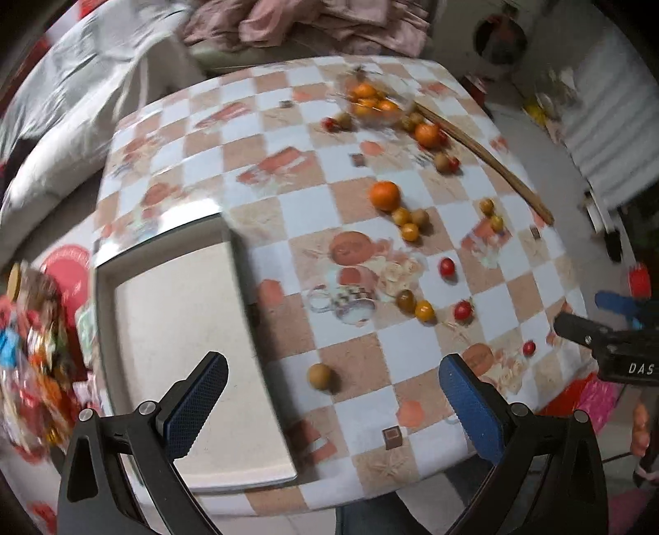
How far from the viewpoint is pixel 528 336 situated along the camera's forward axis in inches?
10.67

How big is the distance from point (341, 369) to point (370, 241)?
0.148m

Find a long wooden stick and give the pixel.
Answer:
(486, 154)

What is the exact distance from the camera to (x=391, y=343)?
0.265 m

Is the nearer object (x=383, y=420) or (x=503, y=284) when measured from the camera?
(x=383, y=420)

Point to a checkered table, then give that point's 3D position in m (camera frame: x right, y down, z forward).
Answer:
(288, 173), at (-0.058, -0.143, 0.312)

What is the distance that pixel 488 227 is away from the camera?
0.309 meters

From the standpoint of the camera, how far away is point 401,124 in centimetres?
34.4

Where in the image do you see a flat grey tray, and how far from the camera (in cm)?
[181,350], 24.5 cm

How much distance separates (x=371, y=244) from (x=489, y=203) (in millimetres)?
190

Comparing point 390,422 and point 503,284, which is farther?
point 503,284

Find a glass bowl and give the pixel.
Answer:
[401, 103]

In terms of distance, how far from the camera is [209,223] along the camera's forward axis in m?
0.263

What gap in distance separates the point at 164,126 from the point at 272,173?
0.906 ft

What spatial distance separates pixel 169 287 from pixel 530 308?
0.484 metres

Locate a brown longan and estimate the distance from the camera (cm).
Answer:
(320, 375), 23.9 cm

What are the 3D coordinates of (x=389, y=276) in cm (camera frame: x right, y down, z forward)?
(6.6, -0.5, 28.3)

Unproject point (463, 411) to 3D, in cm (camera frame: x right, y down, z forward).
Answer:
(5.0, 5.0, 7.9)

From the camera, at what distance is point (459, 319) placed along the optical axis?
0.264 m

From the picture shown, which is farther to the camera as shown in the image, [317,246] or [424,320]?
[317,246]

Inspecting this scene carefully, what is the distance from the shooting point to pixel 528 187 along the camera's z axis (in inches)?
12.80

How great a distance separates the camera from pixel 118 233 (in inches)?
10.97
